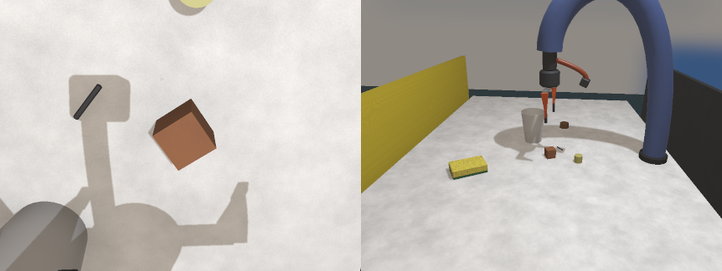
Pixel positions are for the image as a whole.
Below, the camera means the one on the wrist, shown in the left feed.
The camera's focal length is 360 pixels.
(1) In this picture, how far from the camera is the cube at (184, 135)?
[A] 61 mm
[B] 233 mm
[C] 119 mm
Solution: [B]
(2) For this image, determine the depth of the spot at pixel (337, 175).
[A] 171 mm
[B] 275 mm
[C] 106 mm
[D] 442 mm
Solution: [B]
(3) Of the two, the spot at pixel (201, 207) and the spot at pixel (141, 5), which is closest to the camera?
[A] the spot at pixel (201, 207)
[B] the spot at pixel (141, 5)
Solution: [B]
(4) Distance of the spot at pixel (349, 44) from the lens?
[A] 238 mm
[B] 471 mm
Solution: [A]
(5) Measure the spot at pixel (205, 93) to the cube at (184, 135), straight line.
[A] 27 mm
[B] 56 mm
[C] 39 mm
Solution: [C]
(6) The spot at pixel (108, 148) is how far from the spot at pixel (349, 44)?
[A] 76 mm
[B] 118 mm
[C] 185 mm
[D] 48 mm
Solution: [C]
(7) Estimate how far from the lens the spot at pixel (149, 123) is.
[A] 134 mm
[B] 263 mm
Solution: [B]
